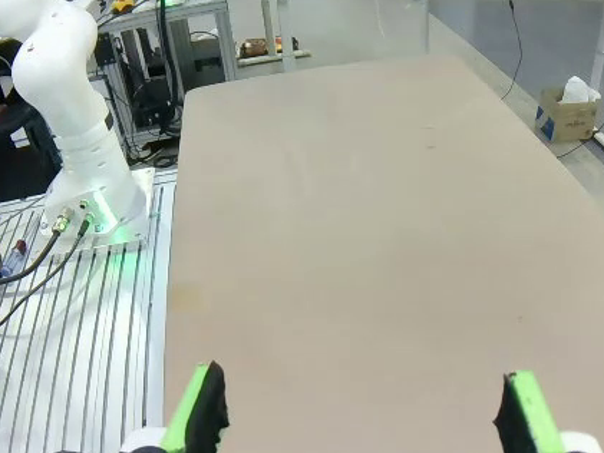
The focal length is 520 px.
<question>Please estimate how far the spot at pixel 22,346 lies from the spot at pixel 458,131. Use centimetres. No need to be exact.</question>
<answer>82 cm.</answer>
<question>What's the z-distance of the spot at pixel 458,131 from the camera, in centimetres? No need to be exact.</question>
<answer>83 cm.</answer>
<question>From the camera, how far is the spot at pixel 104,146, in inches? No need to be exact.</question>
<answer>34 in.</answer>
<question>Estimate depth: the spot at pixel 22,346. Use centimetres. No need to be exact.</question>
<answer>75 cm.</answer>
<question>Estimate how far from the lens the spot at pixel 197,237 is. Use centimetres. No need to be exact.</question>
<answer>69 cm.</answer>
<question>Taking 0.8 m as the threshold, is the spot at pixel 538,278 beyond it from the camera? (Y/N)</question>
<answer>N.</answer>
